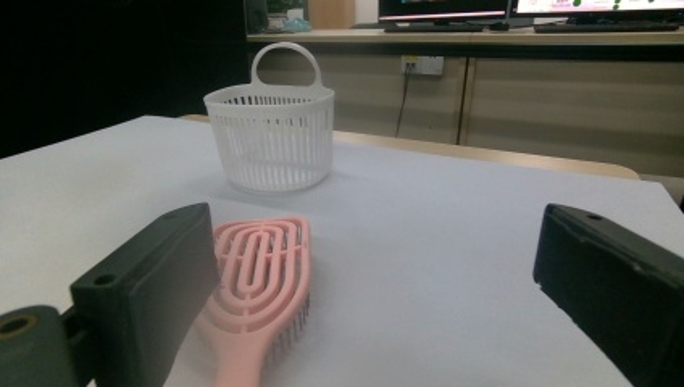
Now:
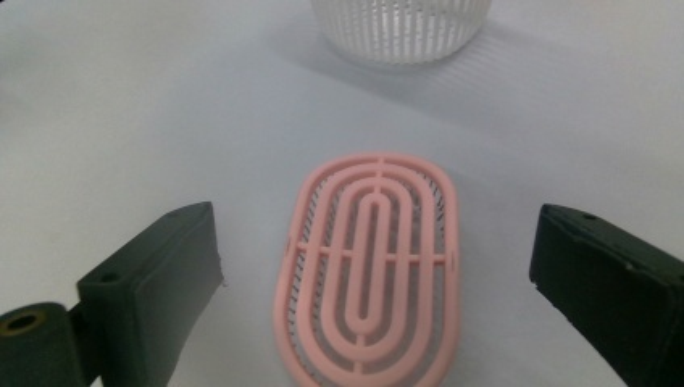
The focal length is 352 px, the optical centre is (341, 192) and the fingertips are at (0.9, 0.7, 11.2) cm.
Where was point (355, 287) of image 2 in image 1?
[244, 271]
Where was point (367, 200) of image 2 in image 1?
[254, 235]
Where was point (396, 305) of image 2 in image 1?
[271, 276]
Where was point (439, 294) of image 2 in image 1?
[298, 267]
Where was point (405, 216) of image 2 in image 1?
[279, 238]
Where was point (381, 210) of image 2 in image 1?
[263, 237]
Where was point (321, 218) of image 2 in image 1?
[222, 247]
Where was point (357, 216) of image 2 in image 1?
[247, 242]
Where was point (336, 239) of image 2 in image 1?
[232, 252]
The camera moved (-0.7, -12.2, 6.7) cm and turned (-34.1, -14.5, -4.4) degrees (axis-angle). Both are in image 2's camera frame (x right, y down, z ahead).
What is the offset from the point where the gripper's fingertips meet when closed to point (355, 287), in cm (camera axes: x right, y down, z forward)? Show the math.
Same point in image 1: (244, 271)
Lens distortion: small
With the camera's turn undone = (244, 271) rotated by (34.1, 14.5, 4.4) degrees = (338, 49)
Shift in y = 49 - 287 = -238 px
Pixels from centre = 49 - 192 = -143 px
Depth = (focal length * move down - pixels from centre * move ahead) / shift = (352 * (-12.2) - (-143) * 6.7) / (-238) = (-4294.4 - (-958.1)) / (-238) = -3336.3 / (-238) = 14.0 cm
Right of the camera = (x - centre x) * depth / focal length = (355 - 341) * 14.0 / 352 = 0.6 cm
Down from the camera = (y - centre y) * depth / focal length = (287 - 192) * 14.0 / 352 = 3.8 cm
From the fingertips = (right, down, depth) - fingertips = (0.6, 3.8, 14.0) - (0.9, 0.7, 11.2) = (-0.3, 3.1, 2.8) cm
If I closed now, would that point be between the fingertips? no
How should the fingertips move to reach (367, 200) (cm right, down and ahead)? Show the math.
Same point in image 1: (254, 235)
Lens distortion: small
With the camera's turn undone = (254, 235) rotated by (34.1, 14.5, 4.4) degrees = (348, 9)
Shift in y = 9 - 200 = -191 px
Pixels from centre = 9 - 192 = -183 px
Depth = (focal length * move down - pixels from centre * move ahead) / shift = (352 * (-12.2) - (-183) * 6.7) / (-191) = (-4294.4 - (-1226.1)) / (-191) = -3068.3 / (-191) = 16.1 cm
Right of the camera = (x - centre x) * depth / focal length = (367 - 341) * 16.1 / 352 = 1.2 cm
Down from the camera = (y - centre y) * depth / focal length = (200 - 192) * 16.1 / 352 = 0.4 cm
From the fingertips = (right, down, depth) - fingertips = (1.2, 0.4, 16.1) - (0.9, 0.7, 11.2) = (0.3, -0.3, 4.9) cm
If I closed now, would that point be between the fingertips? no
